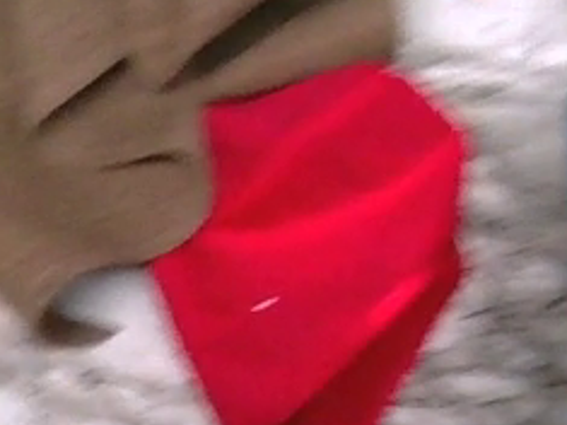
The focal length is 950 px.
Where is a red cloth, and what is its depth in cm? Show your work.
Position in the image: (324, 269)
Edges: (174, 325), (460, 208)
Span in the image = sqrt((460 - 174)^2 + (325 - 208)^2) = 309 px
Actual span: about 10.7 cm
Depth = focal length * actual span / span in the image = 950 * 10.7 / 309 = 32.9 cm
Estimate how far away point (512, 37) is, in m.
0.41
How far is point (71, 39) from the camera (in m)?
0.35
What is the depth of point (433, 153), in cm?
33.4
